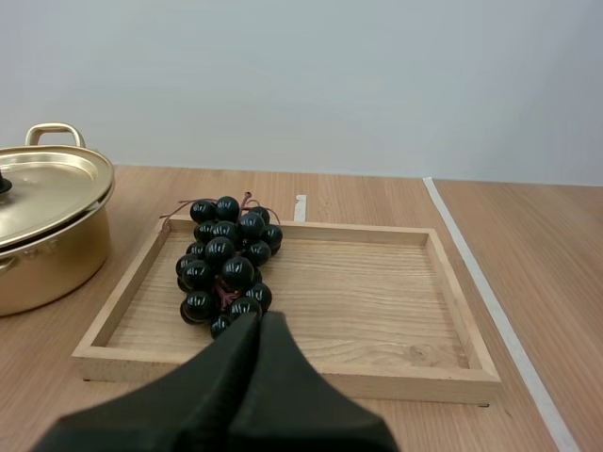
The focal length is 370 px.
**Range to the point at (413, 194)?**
around 0.448m

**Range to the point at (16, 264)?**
around 0.244m

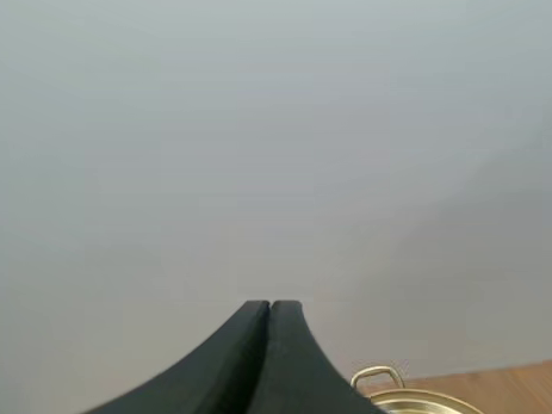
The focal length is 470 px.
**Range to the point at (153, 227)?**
around 0.515m

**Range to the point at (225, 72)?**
around 0.465m

